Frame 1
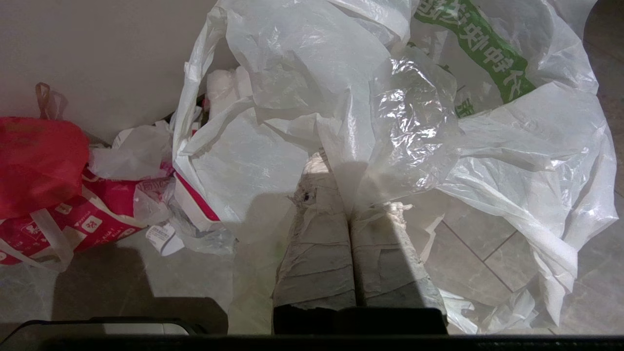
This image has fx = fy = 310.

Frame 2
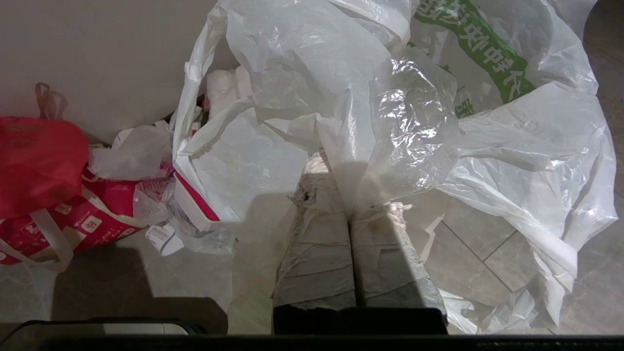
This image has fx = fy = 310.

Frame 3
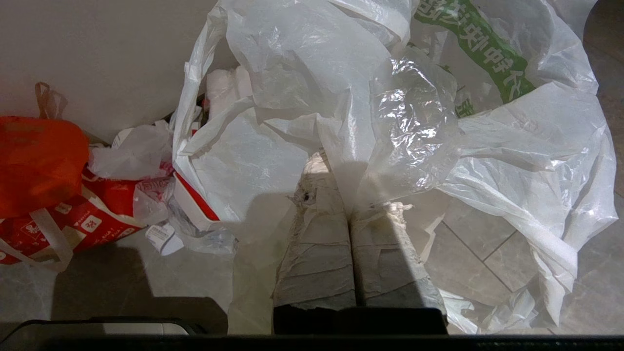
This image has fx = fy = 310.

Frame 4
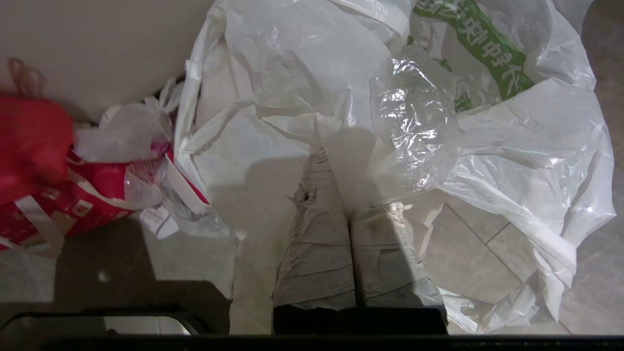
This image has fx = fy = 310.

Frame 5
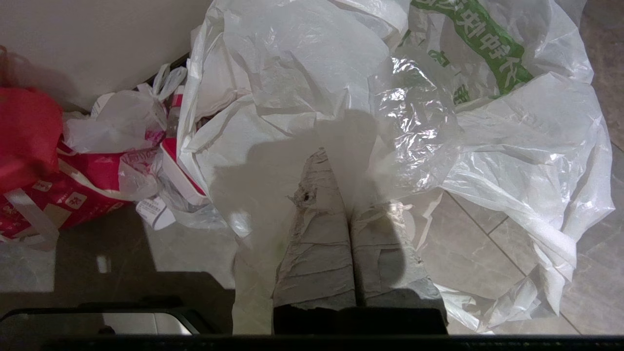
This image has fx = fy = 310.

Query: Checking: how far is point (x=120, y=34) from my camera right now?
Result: Somewhere near 662 mm.
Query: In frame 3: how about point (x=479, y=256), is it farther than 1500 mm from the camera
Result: no
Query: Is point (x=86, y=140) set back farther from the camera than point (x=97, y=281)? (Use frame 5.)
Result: no
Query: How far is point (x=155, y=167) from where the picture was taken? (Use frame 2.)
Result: It's roughly 720 mm from the lens.
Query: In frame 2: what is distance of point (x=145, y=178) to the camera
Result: Close to 711 mm.
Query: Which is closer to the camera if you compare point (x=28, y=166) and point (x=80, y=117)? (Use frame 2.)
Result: point (x=28, y=166)
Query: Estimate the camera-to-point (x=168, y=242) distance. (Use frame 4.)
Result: Roughly 732 mm.
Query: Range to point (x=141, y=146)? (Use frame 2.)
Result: 688 mm, roughly.
